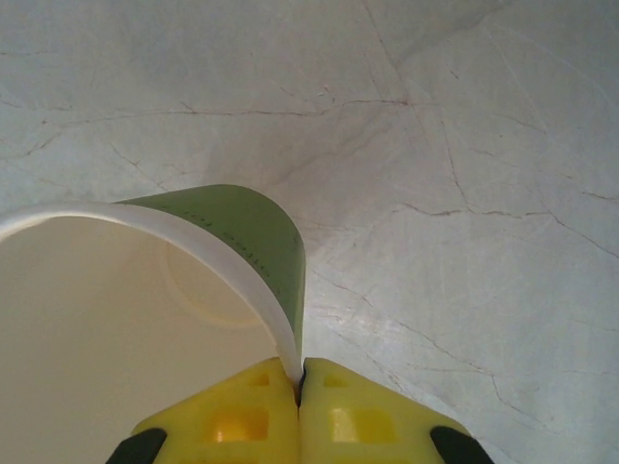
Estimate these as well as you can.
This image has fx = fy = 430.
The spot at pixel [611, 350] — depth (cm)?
Maybe 21cm.
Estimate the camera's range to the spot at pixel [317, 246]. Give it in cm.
I'd say 21cm.
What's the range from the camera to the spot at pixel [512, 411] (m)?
The depth is 0.23m.
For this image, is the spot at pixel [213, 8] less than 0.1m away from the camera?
No
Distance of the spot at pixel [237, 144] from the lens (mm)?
Roughly 198mm from the viewpoint.
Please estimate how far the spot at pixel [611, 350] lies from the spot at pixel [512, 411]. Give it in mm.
approx 56mm
